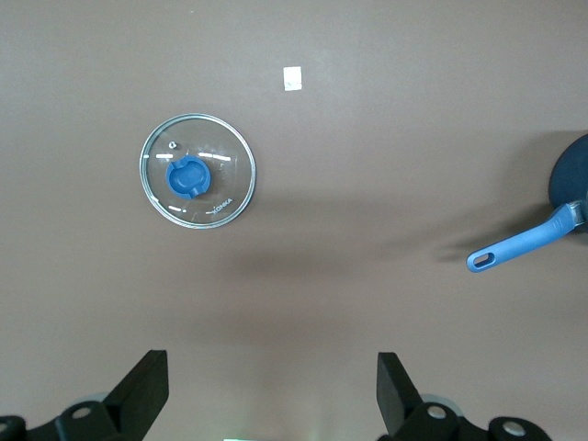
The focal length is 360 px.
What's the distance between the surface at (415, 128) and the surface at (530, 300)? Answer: distance from the surface at (415, 128) to the surface at (530, 300) is roughly 13.8 in
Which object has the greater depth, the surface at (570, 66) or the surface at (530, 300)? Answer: Out of the surface at (570, 66) and the surface at (530, 300), the one further from the camera is the surface at (530, 300).
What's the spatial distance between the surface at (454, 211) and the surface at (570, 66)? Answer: As the crow flies, the surface at (454, 211) to the surface at (570, 66) is 9.9 in.
